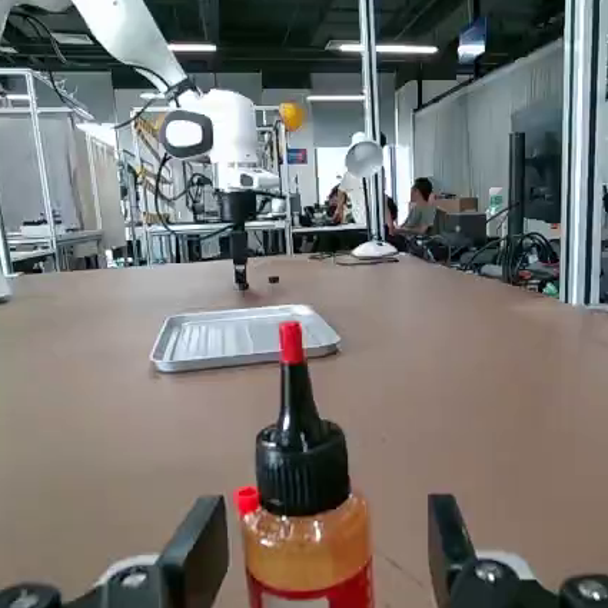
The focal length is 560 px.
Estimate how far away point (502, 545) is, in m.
0.252
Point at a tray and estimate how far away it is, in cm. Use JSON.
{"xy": [223, 336], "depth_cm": 68.6}
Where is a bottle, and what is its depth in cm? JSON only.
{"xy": [306, 537], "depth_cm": 12.7}
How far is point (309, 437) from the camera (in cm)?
12.8
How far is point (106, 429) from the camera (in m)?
0.411
